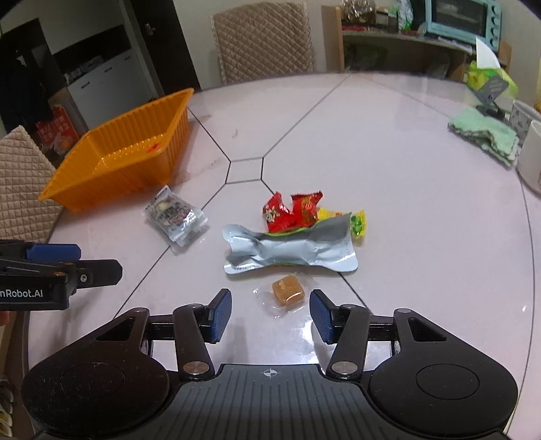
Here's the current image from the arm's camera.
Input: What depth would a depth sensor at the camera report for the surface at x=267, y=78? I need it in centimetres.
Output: Around 53.5 cm.
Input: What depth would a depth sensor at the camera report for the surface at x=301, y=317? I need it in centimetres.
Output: Around 19.3 cm.
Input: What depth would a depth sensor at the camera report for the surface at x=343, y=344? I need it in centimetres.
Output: Around 6.9 cm.
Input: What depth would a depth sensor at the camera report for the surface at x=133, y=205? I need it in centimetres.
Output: Around 31.9 cm.
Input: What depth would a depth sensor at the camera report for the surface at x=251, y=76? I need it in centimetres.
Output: Around 102.7 cm.
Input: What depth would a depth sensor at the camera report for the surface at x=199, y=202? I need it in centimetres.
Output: Around 29.5 cm.
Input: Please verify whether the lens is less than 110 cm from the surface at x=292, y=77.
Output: Yep.
